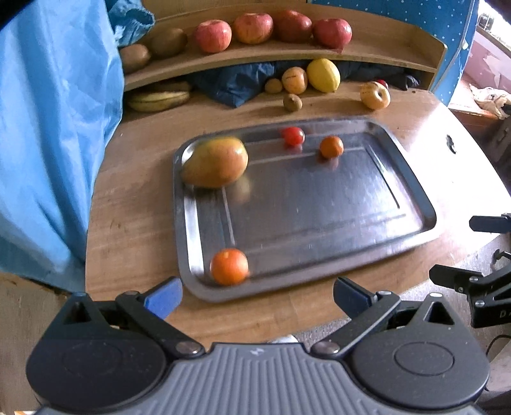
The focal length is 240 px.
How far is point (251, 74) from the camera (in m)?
0.320
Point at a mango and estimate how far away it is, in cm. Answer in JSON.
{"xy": [215, 161], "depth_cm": 22.4}
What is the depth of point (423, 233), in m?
0.220
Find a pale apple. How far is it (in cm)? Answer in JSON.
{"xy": [375, 95], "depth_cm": 30.5}
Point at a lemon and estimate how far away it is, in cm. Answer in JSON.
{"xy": [323, 74], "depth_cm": 31.8}
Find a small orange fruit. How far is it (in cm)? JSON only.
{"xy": [331, 147], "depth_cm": 26.6}
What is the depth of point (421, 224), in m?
0.238
